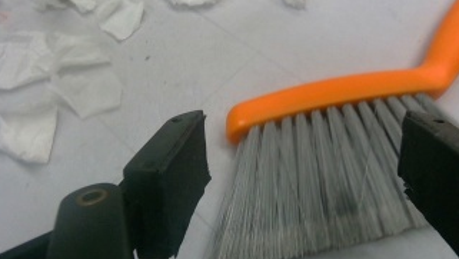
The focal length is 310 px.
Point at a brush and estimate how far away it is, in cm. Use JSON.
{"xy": [315, 201], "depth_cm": 13.5}
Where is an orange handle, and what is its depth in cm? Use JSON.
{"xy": [355, 89], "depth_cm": 15.7}
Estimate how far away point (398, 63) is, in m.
0.190
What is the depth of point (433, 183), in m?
0.082
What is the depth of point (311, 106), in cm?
15.4
